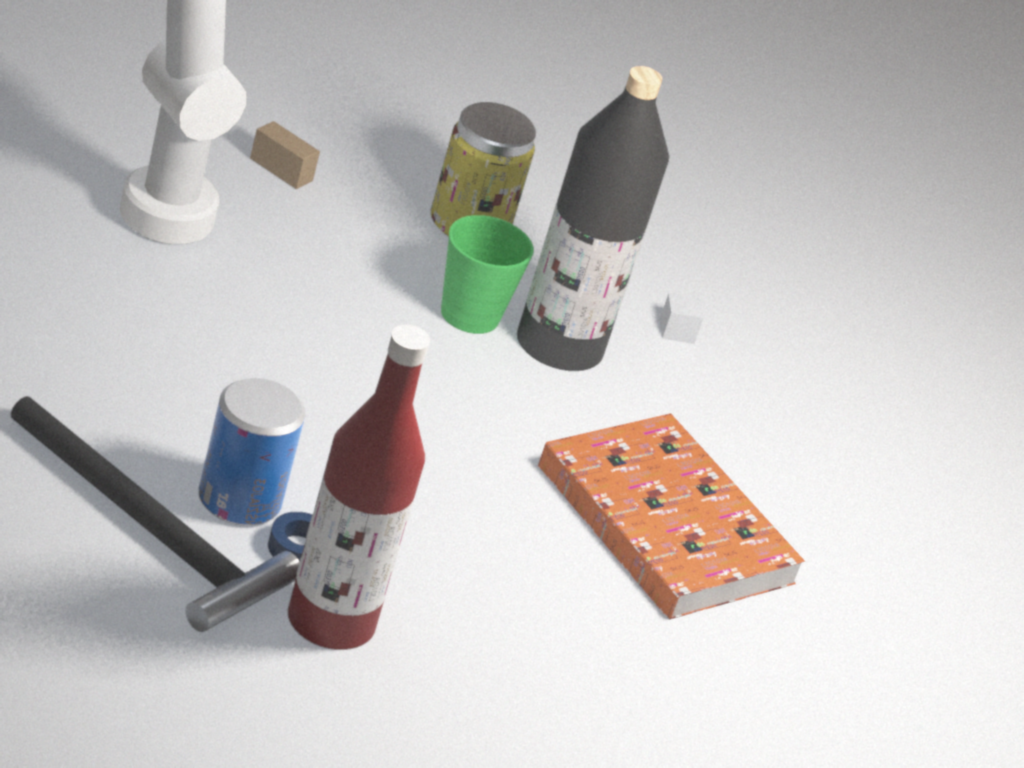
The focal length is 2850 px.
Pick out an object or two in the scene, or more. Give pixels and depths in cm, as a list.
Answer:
- can (251, 451): 239.2 cm
- cup (482, 271): 268.8 cm

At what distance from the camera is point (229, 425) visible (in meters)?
2.388

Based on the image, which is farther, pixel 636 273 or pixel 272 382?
pixel 636 273

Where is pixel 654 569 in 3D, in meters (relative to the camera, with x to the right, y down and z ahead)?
(0.124, 0.162, 2.491)

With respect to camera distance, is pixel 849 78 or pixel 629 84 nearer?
pixel 629 84

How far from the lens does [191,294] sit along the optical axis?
8.813ft

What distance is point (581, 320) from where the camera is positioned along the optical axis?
8.856ft

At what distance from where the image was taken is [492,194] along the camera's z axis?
281.9 centimetres

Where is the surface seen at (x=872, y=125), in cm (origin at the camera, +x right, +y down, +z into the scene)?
(41.0, -29.4, 324.7)

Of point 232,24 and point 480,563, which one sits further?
point 232,24

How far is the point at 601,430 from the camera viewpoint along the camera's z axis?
2.628 m

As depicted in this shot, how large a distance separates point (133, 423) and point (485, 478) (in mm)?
320

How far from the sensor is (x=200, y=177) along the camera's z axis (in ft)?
8.952

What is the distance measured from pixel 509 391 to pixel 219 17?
44.0cm

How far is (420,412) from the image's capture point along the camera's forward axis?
8.630ft

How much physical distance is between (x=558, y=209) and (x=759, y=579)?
402mm

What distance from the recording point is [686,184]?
305.2 centimetres

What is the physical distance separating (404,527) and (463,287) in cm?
45.9
